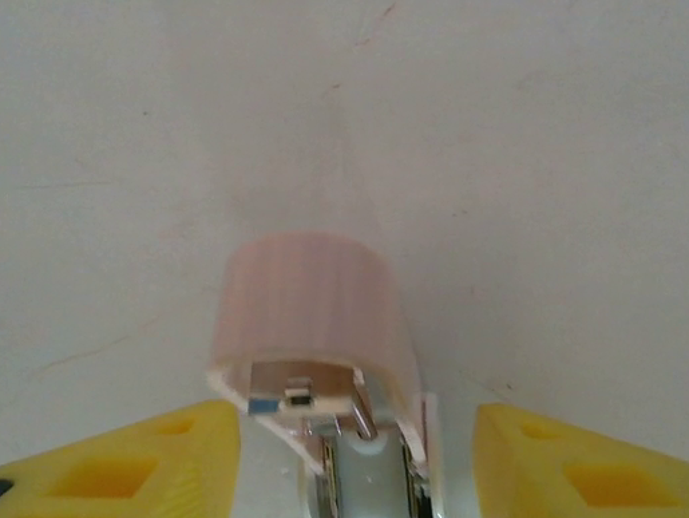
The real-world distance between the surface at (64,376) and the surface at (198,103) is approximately 3 inches.
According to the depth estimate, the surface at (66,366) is 5 inches from the camera.
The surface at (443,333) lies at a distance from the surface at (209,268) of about 2 inches.
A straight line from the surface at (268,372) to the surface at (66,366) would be 4 inches long.
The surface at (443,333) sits 5 inches from the camera.
